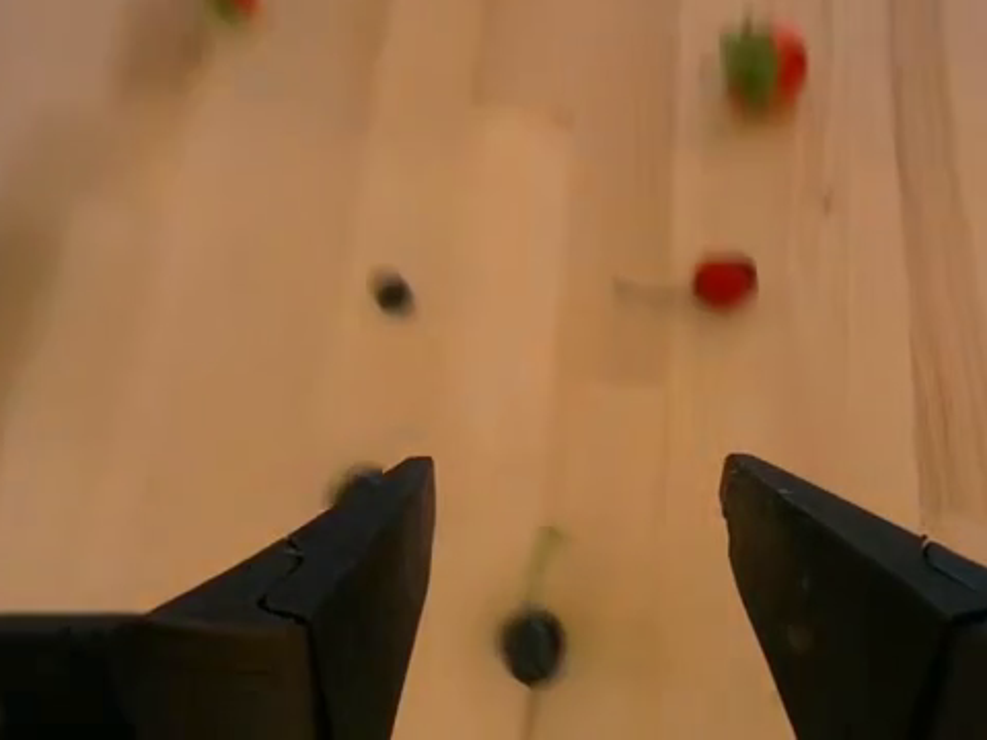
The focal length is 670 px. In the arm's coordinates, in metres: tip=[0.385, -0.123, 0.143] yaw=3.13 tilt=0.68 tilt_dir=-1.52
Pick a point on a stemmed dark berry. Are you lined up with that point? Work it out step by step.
Stemmed dark berry: pixel (533, 642)
Spot straight below the gripper: (553, 554)
Offset right in the image ≈ -0.009 m
Offset up in the image ≈ -0.031 m
Image right, in the arm's axes = (cos(yaw), sin(yaw)) = (cos(3.13), sin(3.13)) = (-1.000, 0.012)
Image up, in the arm's axes = (-sin(yaw), cos(yaw)) = (-0.012, -1.000)
Move = offset right · image right + offset up · image up = -0.009 · (-1.000, 0.012) + (-0.031) · (-0.012, -1.000) = (0.009, 0.031) m
Target = tip + move = (0.385, -0.123) + (0.009, 0.031) = (0.394, -0.092) m
Length of the move = √(0.009² + 0.031²) = 0.032 m
Lined up (within 0.02 m)? 0.032 ≥ 0.02, so no
